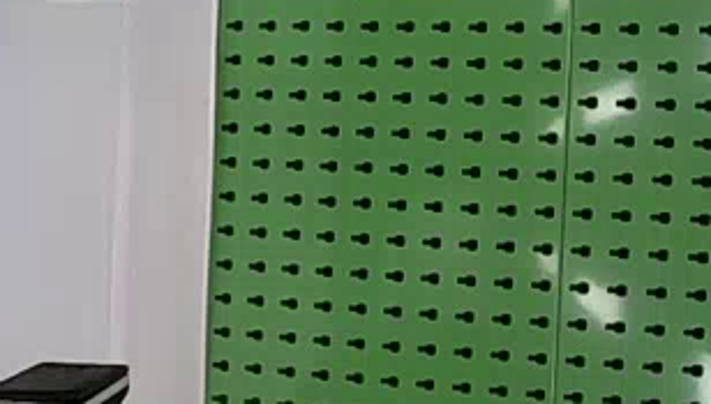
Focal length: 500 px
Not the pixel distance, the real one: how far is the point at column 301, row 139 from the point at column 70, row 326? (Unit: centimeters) 35.8 cm
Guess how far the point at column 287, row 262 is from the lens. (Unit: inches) 28.1 in
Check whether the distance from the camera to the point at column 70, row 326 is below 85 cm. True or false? true
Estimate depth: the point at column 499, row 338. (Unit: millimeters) 667 mm
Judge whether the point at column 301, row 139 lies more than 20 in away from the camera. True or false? true
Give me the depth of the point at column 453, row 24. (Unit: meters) 0.664 m
